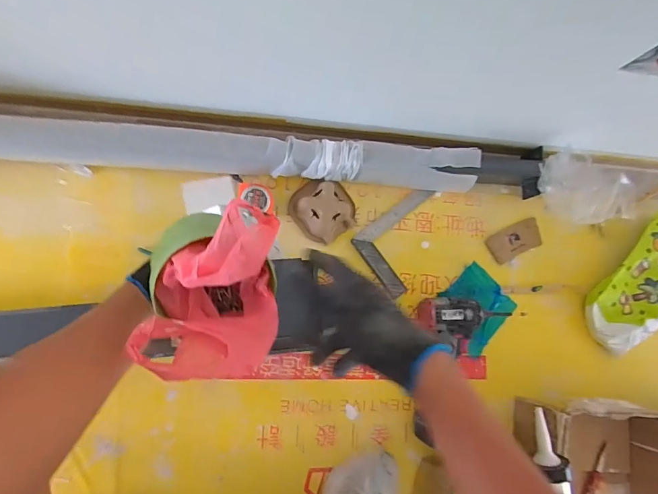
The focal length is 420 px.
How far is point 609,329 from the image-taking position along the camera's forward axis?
0.777m

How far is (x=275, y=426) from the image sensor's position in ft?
2.239

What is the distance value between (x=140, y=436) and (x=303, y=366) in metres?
0.281

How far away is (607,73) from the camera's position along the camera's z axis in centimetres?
150.9

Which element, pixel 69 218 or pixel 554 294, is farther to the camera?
pixel 554 294

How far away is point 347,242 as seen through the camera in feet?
2.443

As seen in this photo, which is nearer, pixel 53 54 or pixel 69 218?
pixel 69 218

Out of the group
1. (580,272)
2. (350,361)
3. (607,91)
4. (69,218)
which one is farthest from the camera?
(607,91)

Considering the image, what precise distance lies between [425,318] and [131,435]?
1.689 ft

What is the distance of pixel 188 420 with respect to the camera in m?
0.654

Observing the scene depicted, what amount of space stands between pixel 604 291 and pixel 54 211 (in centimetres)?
95.8

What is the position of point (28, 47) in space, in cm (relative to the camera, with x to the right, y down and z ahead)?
(-66.8, -44.2, 92.0)

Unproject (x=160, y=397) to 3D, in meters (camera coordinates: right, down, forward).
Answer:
(-0.268, 0.239, 0.641)

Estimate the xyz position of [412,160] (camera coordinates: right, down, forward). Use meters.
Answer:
(0.136, -0.140, 0.703)

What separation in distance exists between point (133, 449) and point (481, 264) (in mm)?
681

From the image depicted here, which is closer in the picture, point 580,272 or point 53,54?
point 580,272

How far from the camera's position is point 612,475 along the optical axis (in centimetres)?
77.4

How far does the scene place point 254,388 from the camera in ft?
2.231

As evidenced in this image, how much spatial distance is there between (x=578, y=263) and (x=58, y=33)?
3.898 feet

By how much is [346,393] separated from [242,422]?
0.596ft

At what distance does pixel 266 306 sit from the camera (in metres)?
0.402

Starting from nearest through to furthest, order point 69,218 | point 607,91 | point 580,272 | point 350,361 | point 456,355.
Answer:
point 350,361 < point 69,218 < point 456,355 < point 580,272 < point 607,91

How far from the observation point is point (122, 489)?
2.037 ft
